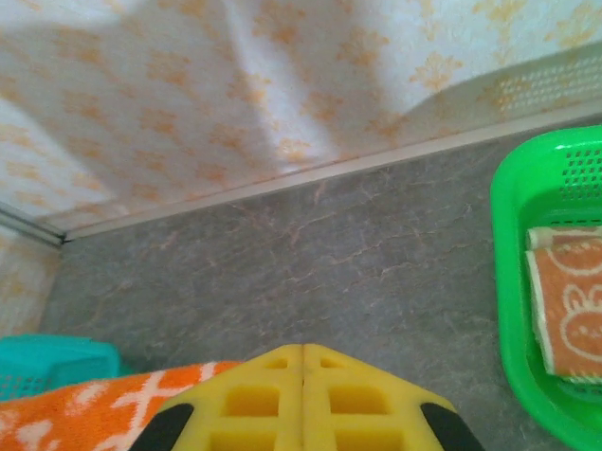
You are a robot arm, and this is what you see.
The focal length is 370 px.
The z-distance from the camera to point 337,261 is 18.9 inches.
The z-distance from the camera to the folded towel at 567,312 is 12.7 inches.
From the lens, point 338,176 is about 21.3 inches away.
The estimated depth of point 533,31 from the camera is 15.0 inches.
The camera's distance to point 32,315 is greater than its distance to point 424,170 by 9.5 inches.
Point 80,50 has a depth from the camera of 16.1 inches.
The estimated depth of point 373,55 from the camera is 16.1 inches.
